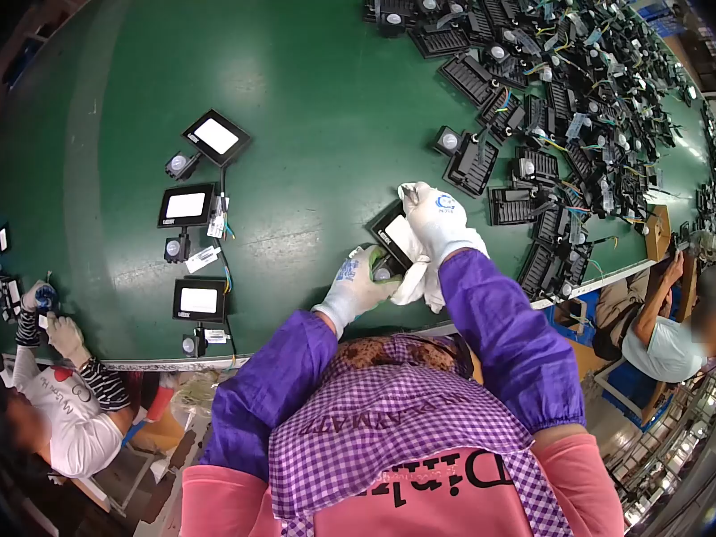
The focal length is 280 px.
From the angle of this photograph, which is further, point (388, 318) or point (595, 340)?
point (595, 340)

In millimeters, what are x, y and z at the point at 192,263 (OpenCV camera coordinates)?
(-294, -9, 429)

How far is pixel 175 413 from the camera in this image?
357mm

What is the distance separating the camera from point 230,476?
17.4 cm

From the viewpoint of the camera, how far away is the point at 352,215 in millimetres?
453

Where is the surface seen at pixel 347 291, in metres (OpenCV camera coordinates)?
(-0.015, 0.031, 0.368)

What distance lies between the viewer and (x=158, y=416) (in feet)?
2.46

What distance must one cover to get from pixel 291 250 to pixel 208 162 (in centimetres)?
20.8

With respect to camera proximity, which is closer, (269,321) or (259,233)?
(259,233)

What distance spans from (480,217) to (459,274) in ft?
0.66

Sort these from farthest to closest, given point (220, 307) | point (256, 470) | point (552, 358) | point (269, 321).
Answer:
point (269, 321) → point (220, 307) → point (552, 358) → point (256, 470)

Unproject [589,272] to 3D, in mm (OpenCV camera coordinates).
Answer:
(587, 8, 516)

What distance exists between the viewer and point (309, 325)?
33.2 centimetres

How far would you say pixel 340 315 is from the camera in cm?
35.9

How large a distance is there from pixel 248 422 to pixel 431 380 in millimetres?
214

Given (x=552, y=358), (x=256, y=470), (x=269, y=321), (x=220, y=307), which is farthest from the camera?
(x=269, y=321)

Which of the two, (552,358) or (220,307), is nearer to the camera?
(552,358)

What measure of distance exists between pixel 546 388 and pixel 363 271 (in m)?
0.28

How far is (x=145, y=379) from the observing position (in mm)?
624

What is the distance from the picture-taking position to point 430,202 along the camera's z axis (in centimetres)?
37.8

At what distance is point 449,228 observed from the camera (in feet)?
1.21

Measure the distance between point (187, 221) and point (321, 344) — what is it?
0.29 m

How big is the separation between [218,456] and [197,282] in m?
0.31
